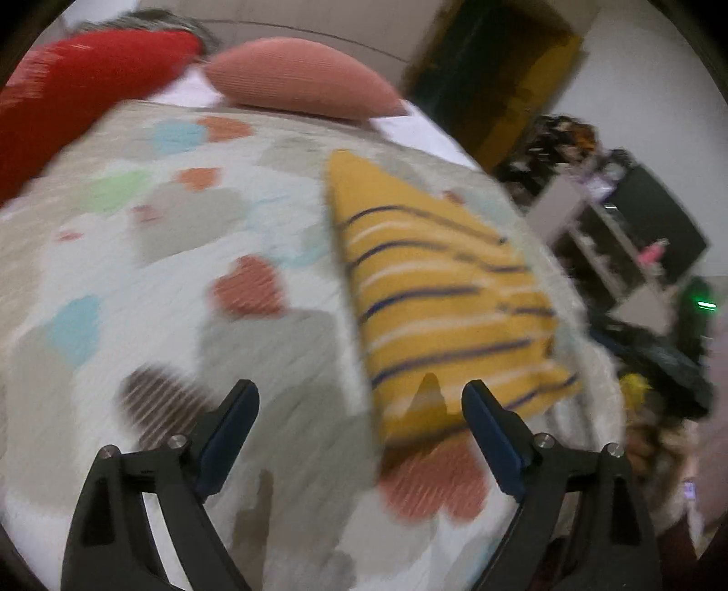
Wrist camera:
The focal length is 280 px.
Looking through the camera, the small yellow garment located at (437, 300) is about 6.7 in away.
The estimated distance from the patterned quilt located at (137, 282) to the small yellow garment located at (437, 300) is 8.5 in.
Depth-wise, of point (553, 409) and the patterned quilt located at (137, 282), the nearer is the patterned quilt located at (137, 282).
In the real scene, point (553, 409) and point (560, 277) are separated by 12.7 in, point to point.
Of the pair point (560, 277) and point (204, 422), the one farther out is point (560, 277).
